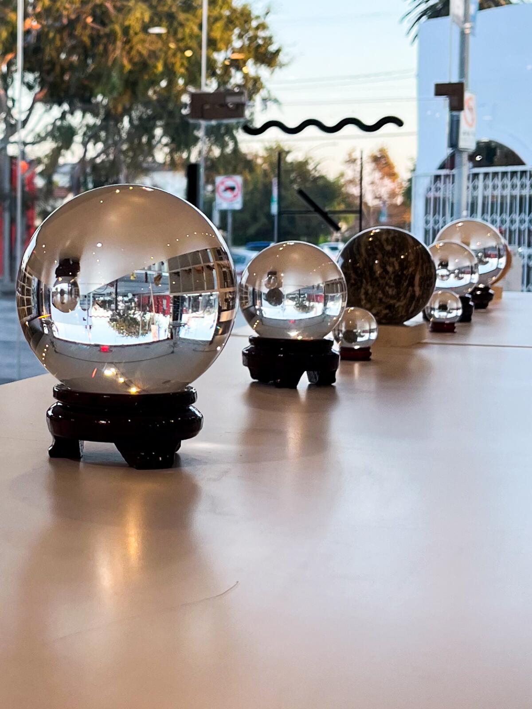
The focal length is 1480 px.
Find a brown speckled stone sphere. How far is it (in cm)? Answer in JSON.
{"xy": [388, 274], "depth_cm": 158.2}
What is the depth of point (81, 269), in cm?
112.6
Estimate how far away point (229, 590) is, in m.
1.032
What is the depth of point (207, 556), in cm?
105.6
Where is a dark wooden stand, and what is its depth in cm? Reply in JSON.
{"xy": [124, 424], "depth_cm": 114.0}
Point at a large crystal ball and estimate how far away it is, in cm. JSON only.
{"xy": [127, 293], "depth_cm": 112.4}
